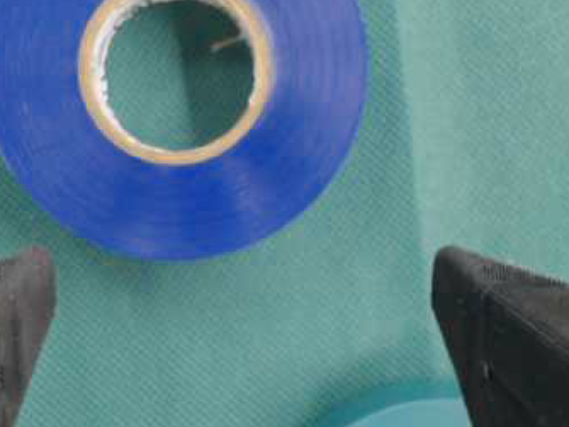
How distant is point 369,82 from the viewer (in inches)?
8.97

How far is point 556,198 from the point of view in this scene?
0.232 m

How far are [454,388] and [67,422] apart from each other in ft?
0.265

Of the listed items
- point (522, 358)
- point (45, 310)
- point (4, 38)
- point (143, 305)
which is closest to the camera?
point (522, 358)

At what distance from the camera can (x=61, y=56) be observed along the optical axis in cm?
20.5

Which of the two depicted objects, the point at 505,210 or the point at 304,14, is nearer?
the point at 304,14

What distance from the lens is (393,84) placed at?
228 mm

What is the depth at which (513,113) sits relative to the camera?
23.1 cm

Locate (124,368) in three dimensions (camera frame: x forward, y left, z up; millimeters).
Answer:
(226, 34, -33)

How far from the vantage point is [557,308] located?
127 mm

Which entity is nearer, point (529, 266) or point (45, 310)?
point (45, 310)

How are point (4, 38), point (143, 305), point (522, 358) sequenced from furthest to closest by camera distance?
point (143, 305) → point (4, 38) → point (522, 358)

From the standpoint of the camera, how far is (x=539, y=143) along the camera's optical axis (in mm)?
231

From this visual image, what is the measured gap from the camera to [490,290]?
0.136 metres

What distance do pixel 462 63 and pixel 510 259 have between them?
0.042 metres

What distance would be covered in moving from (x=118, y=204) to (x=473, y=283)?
8.6cm

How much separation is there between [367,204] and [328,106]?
0.028 m

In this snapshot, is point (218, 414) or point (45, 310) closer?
point (45, 310)

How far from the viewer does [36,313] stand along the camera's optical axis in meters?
0.158

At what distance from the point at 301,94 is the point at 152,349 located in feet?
0.205

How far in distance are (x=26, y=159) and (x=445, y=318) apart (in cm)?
9.0

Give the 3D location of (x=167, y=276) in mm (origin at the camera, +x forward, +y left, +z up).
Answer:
(226, 25, -13)

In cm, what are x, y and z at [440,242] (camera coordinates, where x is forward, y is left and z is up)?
(23.1, -3.3, -0.6)
